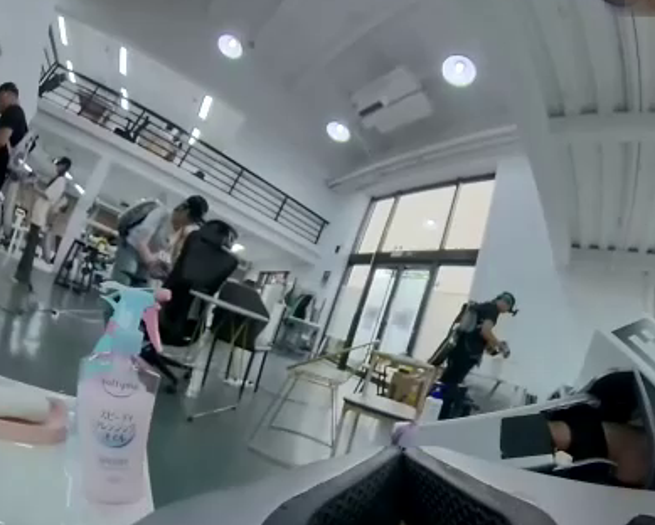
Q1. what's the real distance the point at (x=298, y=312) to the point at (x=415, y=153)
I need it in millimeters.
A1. It's about 4164 mm.

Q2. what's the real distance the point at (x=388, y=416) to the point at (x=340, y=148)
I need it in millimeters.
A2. It's about 6626 mm.

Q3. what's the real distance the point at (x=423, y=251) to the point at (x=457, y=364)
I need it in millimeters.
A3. It's about 3213 mm.

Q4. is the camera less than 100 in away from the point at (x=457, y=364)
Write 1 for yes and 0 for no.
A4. 1

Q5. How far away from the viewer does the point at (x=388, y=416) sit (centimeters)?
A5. Maybe 94.0 cm.

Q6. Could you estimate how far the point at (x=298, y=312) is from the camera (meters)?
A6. Around 5.742 m.

